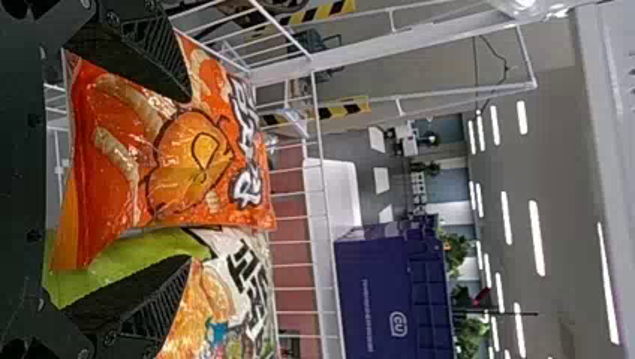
**Question:** What is the true 3D distance from the orange bag seen at column 172, row 150 to the spot at column 87, row 284?
A) 8.5 cm
B) 24.2 cm
C) 41.0 cm
D) 14.4 cm
**Answer:** A) 8.5 cm

**Question:** How far into the scene is the orange bag seen at column 172, row 150, counting from the camera?
A) 31.7 cm
B) 20.0 cm
**Answer:** B) 20.0 cm

**Question:** How far away does the spot at column 216, row 103 sit from the point where this was shot?
A) 35.1 cm
B) 51.0 cm
C) 24.1 cm
**Answer:** C) 24.1 cm

